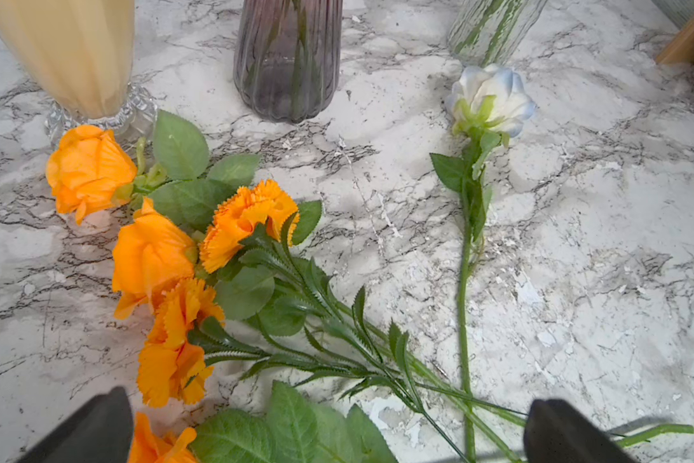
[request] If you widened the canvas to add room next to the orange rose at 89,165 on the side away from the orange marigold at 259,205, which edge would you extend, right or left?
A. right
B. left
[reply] B
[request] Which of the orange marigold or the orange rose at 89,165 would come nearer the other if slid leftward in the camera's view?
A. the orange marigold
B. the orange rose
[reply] A
